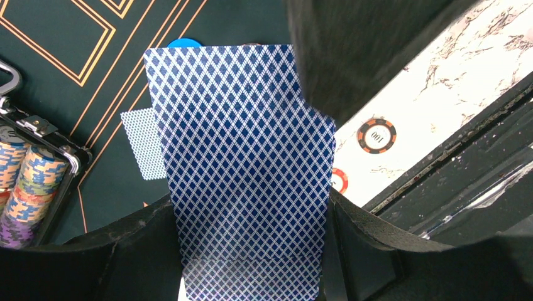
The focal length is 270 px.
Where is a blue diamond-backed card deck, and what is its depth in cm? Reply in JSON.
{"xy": [249, 141], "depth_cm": 10.0}
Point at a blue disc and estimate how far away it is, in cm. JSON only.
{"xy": [182, 41], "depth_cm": 27.6}
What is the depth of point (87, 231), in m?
0.38
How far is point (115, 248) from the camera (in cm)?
6.7
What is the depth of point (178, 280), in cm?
11.5
